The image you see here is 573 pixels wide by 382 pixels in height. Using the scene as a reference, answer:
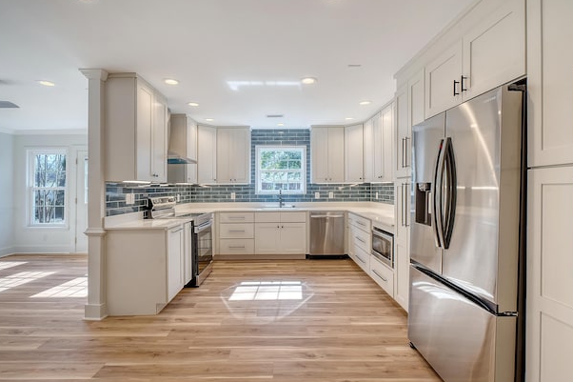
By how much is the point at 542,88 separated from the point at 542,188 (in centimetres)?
45

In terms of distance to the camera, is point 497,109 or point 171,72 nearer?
point 497,109

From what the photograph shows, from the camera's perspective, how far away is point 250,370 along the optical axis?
6.57ft

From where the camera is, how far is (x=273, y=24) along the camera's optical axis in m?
2.02

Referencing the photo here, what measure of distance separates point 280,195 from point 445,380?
4094mm

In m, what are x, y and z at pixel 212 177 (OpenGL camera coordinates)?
(-1.34, 0.24, -5.29)

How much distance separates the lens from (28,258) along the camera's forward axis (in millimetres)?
5350

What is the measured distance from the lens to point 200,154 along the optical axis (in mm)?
5078

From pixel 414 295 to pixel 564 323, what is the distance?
1.06 meters

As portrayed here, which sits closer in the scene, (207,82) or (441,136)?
(441,136)

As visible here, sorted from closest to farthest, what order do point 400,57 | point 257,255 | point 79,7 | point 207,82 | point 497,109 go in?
1. point 497,109
2. point 79,7
3. point 400,57
4. point 207,82
5. point 257,255

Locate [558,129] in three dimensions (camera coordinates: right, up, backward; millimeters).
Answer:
(1161, 264, -1220)

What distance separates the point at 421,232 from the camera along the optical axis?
2097 mm

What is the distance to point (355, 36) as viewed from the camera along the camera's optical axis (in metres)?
2.17

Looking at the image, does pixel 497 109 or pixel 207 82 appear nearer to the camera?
pixel 497 109

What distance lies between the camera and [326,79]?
3.03 meters

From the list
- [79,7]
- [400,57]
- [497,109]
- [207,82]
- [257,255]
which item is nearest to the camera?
[497,109]

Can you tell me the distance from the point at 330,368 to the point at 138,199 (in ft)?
9.68

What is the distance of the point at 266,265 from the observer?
4723 millimetres

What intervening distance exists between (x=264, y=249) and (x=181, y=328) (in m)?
2.49

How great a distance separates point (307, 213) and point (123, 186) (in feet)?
9.44

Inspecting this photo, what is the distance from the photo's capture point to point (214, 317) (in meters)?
2.81

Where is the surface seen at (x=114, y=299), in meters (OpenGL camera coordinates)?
(-1.70, -1.07, -2.88)
